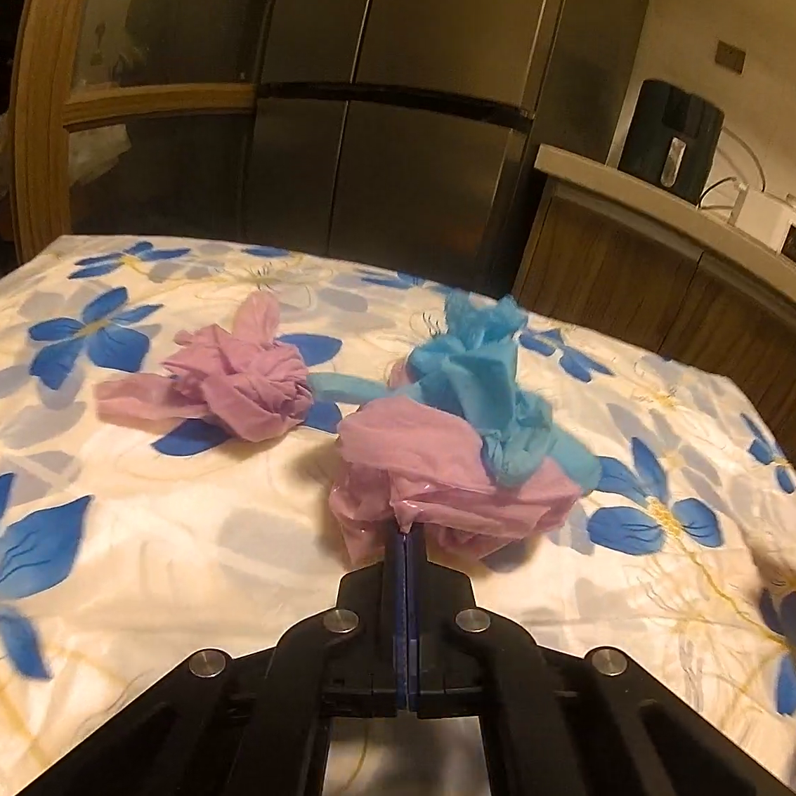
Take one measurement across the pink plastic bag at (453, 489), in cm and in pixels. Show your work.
Real size ~ 4.6 cm
Opposite edges: (450, 414), (457, 553)
Apparent size = sqrt((457 - 450)**2 + (553 - 414)**2) = 139 px
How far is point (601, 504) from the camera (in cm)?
18.2
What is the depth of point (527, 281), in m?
0.807
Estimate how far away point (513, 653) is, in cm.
7.1
